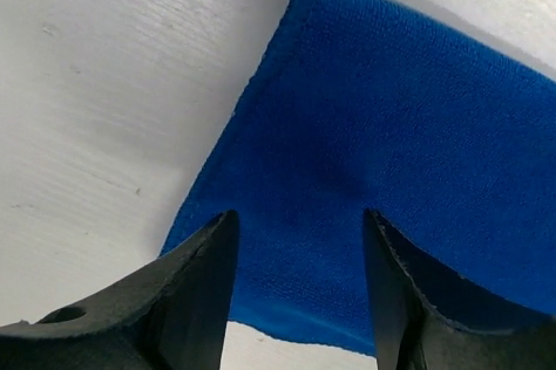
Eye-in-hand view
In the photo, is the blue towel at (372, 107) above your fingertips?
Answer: yes
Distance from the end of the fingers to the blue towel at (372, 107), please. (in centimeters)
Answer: about 4.2 cm
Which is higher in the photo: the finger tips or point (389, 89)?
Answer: point (389, 89)
